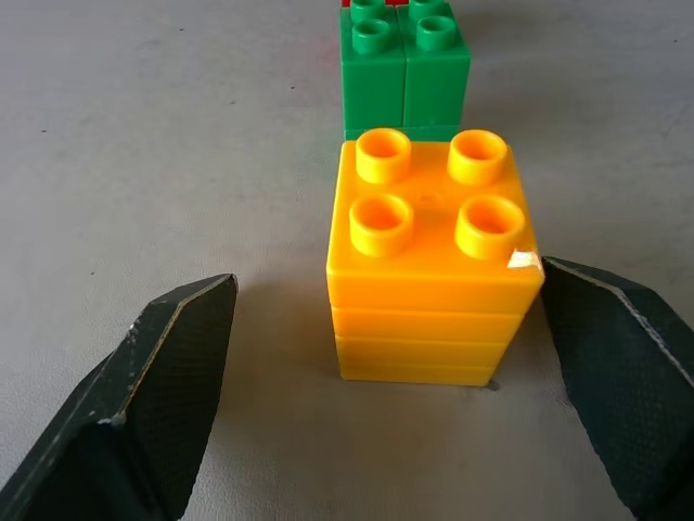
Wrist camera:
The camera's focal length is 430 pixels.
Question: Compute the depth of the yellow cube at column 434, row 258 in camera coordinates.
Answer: 2.6 inches

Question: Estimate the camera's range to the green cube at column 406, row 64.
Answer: 4.2 inches

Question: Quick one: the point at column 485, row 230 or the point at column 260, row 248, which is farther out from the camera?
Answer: the point at column 260, row 248

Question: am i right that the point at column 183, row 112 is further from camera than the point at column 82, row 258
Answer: yes

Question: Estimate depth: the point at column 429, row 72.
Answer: 4.2 inches

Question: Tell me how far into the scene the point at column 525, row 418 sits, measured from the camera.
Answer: 3.4 inches

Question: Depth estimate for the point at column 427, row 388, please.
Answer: 3.6 inches

